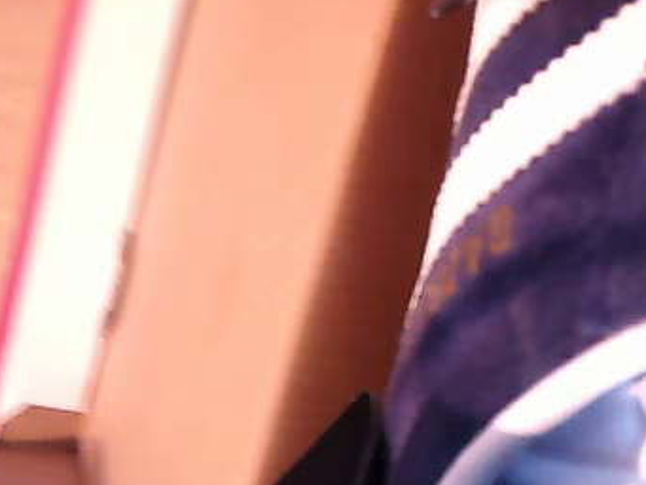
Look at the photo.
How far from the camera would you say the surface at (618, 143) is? 7.8 centimeters
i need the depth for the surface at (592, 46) 8.4 centimeters
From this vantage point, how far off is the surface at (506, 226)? 8.4 centimeters
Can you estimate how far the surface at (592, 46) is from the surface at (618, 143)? 1.2 centimeters
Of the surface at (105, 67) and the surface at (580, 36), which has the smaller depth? The surface at (580, 36)
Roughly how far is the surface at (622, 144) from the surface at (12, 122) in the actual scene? 41.3 centimeters
